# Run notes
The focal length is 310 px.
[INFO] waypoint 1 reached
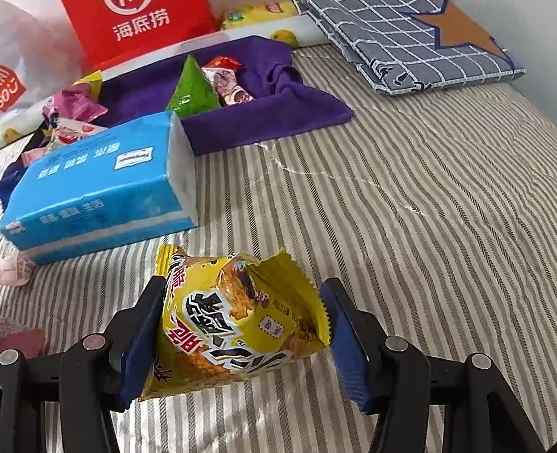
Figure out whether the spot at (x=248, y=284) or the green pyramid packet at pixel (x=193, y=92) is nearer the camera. The nearer one is the spot at (x=248, y=284).
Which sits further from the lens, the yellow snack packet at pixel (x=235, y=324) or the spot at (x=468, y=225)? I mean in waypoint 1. The spot at (x=468, y=225) is farther.
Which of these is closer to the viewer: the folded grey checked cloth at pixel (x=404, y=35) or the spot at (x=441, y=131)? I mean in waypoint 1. The spot at (x=441, y=131) is the nearer one.
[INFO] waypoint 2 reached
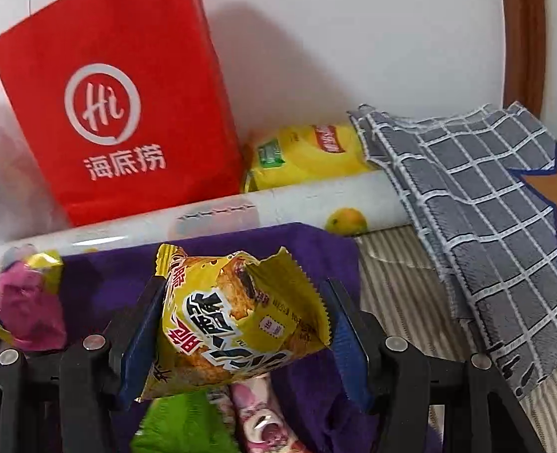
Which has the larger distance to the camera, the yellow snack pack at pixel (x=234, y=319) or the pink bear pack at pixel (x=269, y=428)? The pink bear pack lies farther out.
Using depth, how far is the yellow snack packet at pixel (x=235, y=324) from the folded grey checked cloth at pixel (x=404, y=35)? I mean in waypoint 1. About 416 mm.
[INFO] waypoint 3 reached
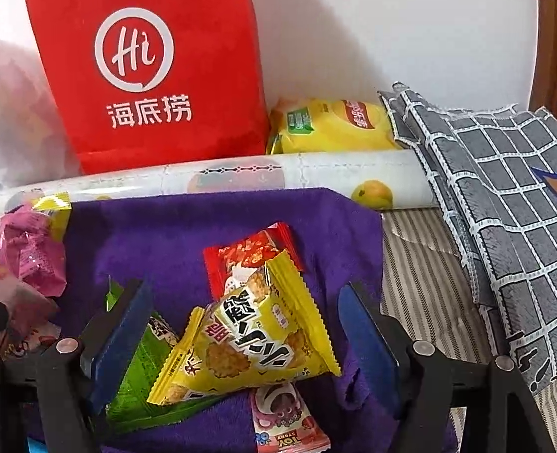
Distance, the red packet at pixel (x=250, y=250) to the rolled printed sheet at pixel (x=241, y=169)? approx 83 mm
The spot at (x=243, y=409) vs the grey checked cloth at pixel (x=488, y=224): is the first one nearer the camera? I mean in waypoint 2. yes
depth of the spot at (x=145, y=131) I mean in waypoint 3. Maybe 278 mm.
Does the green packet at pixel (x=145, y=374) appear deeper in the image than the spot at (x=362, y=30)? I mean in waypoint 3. no
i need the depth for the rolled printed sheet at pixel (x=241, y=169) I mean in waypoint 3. It's 258 mm away.
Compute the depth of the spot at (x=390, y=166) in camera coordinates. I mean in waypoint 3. Looks like 261 mm.
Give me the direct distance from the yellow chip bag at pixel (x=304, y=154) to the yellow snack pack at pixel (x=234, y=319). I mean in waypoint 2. approx 269 mm
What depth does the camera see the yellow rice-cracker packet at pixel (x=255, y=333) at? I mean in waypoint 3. Depth: 117 mm.
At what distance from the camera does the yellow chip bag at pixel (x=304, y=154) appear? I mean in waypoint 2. That's 326 mm.
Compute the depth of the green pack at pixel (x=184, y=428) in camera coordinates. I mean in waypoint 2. Looks like 130 mm.
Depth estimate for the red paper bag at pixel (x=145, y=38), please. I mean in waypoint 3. Looks like 212 mm.
